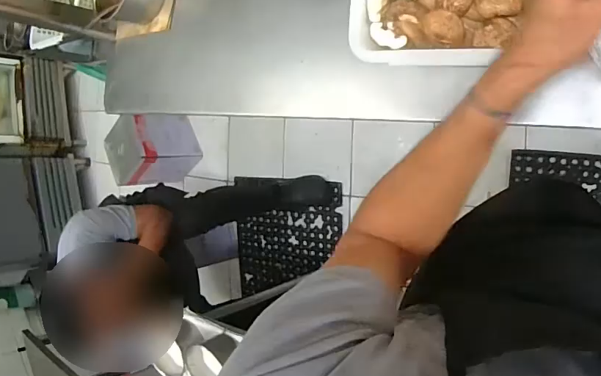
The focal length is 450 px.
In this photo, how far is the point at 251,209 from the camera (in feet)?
5.71

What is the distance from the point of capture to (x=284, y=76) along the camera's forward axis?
2.329 ft

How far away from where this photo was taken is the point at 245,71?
75.0cm

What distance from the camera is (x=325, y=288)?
325mm

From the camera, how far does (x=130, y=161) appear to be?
5.502ft

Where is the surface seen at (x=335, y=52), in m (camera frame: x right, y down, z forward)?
(0.049, -0.203, 0.662)

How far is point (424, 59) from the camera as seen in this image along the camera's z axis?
1.542 feet

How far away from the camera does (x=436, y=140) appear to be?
1.225ft

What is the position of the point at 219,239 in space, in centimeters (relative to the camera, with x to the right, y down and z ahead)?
(-31.9, 19.8, 173.2)

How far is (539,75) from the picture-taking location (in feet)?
1.03

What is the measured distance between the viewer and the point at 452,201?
39.4 cm
